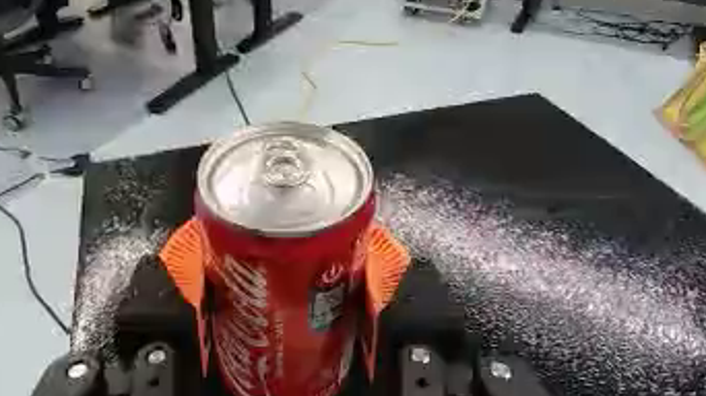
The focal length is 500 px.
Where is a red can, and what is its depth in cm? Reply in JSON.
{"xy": [287, 194], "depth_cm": 14.7}
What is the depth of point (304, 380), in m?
0.181
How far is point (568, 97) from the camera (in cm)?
217.2
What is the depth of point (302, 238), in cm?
13.8
